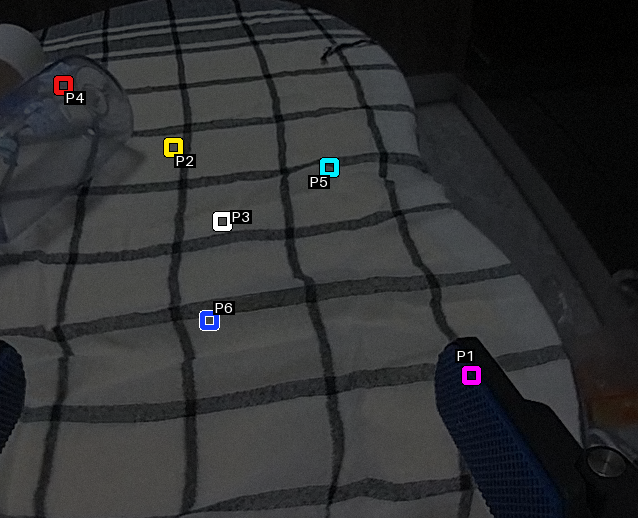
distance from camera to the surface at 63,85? Depth: 27.4 cm.
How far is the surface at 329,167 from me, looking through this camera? The depth is 32.9 cm.
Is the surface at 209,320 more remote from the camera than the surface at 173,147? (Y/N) N
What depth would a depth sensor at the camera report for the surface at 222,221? Looks like 30.0 cm.
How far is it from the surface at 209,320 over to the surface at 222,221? Around 6.5 cm, point to point.
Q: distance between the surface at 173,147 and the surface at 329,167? approx 10.0 cm
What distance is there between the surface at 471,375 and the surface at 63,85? Approximately 26.5 cm.
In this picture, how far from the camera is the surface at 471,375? Estimated at 10.3 cm.
